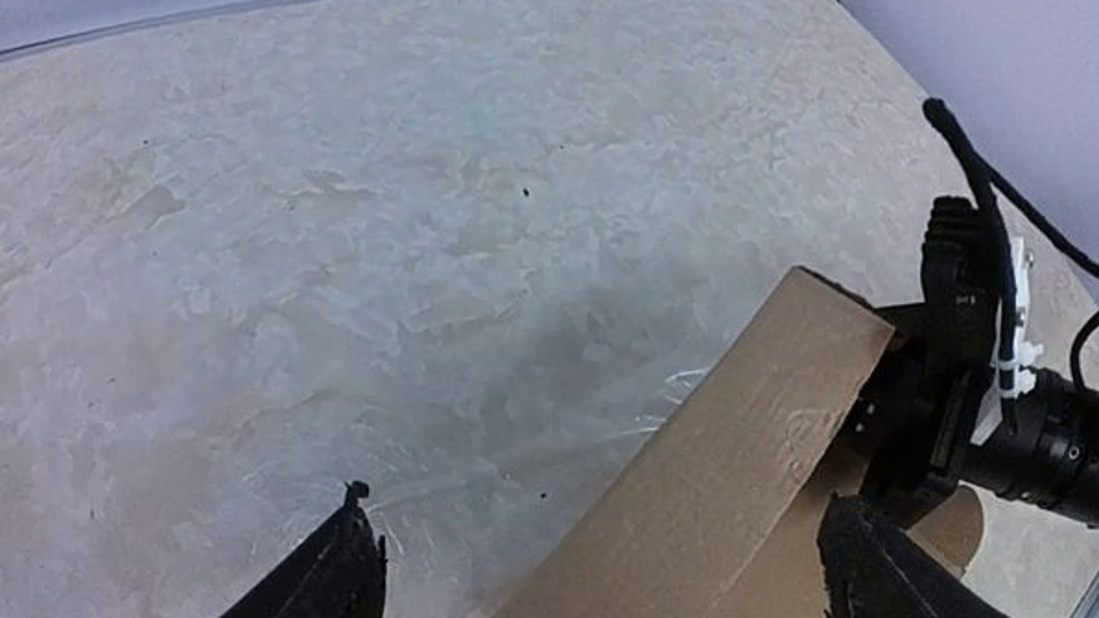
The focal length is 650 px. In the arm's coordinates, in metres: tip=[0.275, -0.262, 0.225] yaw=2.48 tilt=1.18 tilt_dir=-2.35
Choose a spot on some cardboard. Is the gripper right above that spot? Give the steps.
Cardboard: at (694, 556)
Where the gripper would land: (504, 604)
Gap right in the image: about 0.053 m
Gap up in the image: about 0.013 m
Image right, in the arm's axes = (cos(yaw), sin(yaw)) = (cos(2.48), sin(2.48)) = (-0.789, 0.614)
Image up, in the arm's axes = (-sin(yaw), cos(yaw)) = (-0.614, -0.789)
Move = gap right * image right + gap up * image up = 0.053 * (-0.789, 0.614) + 0.013 * (-0.614, -0.789) = (-0.050, 0.022) m
Goal = tip + move = (0.275, -0.262) + (-0.050, 0.022) = (0.225, -0.240) m
Length of the move = sqrt((-0.050)^2 + 0.022^2) = 0.055 m
Lined up (within 0.02 m)? 0.055 >= 0.02, so no
